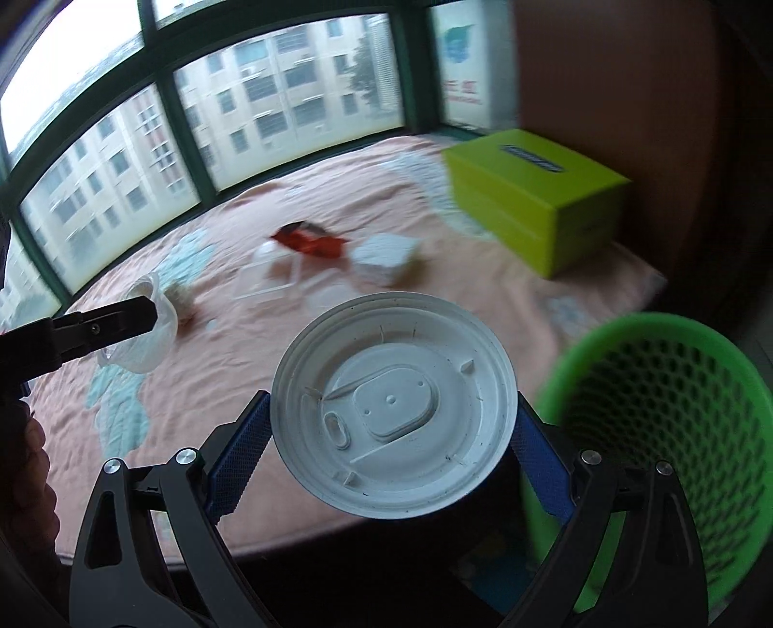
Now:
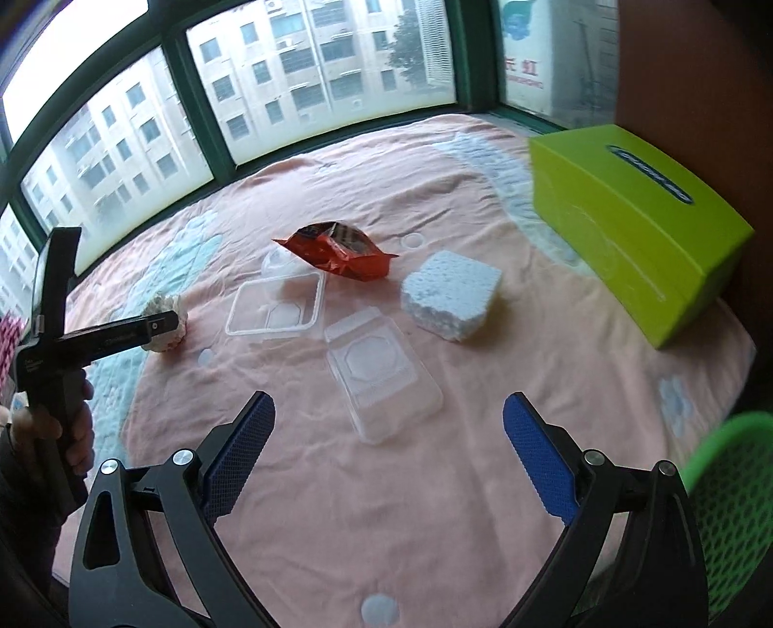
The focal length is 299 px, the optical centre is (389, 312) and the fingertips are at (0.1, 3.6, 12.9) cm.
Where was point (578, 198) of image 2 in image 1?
[476, 187]
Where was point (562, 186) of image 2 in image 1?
[465, 180]
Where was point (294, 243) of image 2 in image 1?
[276, 236]
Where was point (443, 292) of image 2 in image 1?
[377, 255]
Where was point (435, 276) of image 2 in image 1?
[373, 247]
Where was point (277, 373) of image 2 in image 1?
[268, 322]
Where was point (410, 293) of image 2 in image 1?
[356, 258]
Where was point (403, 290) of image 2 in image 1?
[352, 258]
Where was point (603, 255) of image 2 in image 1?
[499, 223]
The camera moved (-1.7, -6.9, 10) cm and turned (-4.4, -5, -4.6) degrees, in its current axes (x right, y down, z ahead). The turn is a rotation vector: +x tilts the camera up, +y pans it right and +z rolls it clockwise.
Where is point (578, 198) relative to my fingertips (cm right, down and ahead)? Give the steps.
Same point in image 1: (476, 187)
Lens distortion: too large to triangulate
Depth by eye ≈ 20.4 cm
Right of the camera ≈ 16.2 cm
Down from the camera ≈ -9.7 cm
From the fingertips = (right, down, depth) - fingertips = (16.2, -9.7, 20.4) - (0.1, 3.6, 12.9) = (16.1, -13.3, 7.5) cm
Between the fingers? no
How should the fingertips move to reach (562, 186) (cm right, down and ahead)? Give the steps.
Same point in image 1: (465, 180)
Lens distortion: too large to triangulate
Depth by eye ≈ 21.9 cm
Right of the camera ≈ 15.6 cm
Down from the camera ≈ -11.4 cm
From the fingertips = (right, down, depth) - fingertips = (15.6, -11.4, 21.9) - (0.1, 3.6, 12.9) = (15.5, -15.0, 9.0) cm
Between the fingers? no
